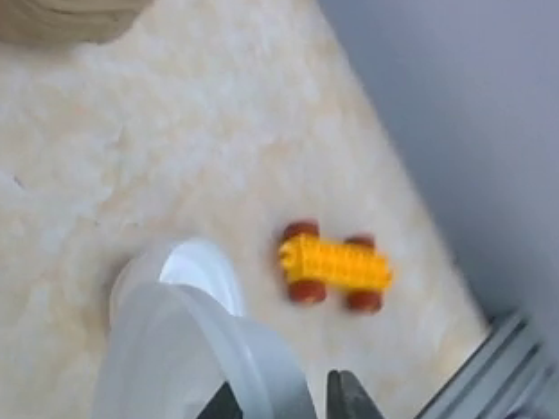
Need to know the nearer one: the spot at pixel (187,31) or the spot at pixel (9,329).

spot at pixel (9,329)

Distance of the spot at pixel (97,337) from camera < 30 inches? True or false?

true

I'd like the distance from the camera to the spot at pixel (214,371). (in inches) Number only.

6

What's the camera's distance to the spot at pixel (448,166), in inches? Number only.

32

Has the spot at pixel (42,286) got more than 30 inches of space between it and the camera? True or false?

false

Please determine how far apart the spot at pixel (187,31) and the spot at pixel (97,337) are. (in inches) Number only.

10

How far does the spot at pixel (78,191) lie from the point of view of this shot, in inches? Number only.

20

